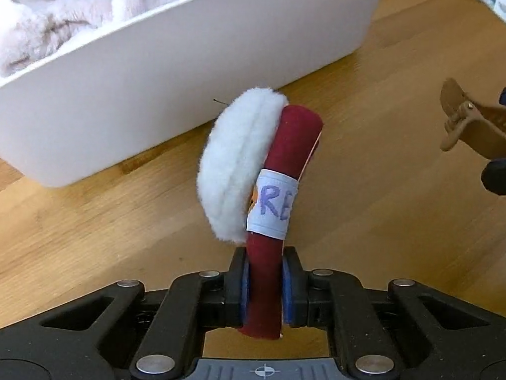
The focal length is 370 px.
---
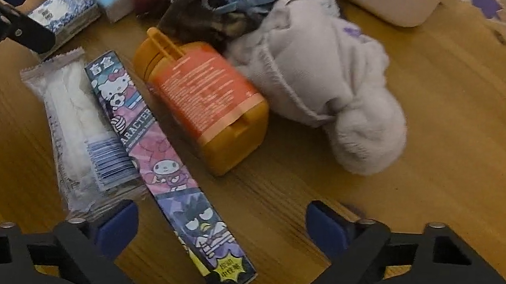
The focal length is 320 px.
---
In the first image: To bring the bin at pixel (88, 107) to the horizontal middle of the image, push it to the right.
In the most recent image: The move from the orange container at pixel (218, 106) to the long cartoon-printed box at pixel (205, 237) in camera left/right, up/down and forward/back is 0.6 centimeters to the left, 6.4 centimeters down and 0.9 centimeters back.
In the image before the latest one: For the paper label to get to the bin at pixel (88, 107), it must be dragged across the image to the left.
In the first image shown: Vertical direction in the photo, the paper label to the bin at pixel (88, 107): up.
